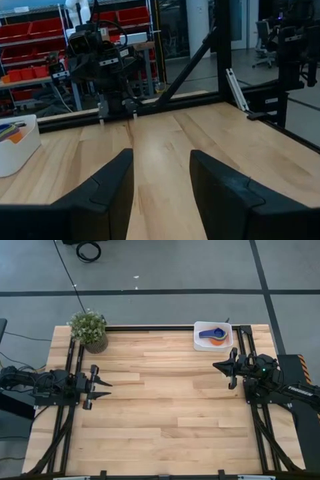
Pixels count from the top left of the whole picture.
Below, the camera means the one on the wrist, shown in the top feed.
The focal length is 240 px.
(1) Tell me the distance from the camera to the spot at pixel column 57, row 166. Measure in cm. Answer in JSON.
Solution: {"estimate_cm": 51.0}
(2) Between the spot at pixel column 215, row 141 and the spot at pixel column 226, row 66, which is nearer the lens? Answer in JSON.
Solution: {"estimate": "spot at pixel column 215, row 141"}
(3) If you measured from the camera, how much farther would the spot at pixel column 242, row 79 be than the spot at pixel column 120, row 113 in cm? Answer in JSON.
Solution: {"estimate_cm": 370.5}
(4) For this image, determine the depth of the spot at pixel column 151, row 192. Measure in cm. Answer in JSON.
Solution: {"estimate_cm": 39.4}
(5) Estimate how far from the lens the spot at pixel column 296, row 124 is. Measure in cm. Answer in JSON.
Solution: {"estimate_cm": 260.4}
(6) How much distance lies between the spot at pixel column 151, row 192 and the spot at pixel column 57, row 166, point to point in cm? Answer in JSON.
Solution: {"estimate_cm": 24.4}
